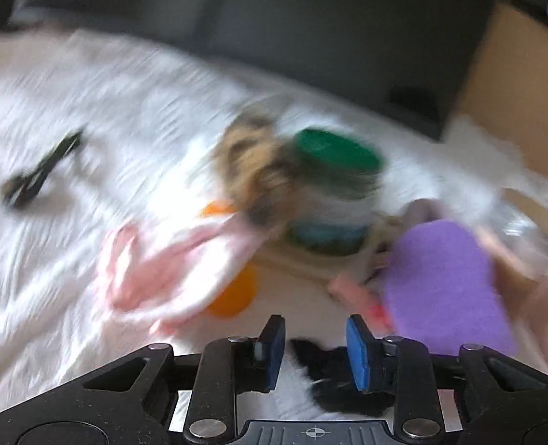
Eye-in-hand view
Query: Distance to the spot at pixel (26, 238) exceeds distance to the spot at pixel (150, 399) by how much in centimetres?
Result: About 13.1 cm
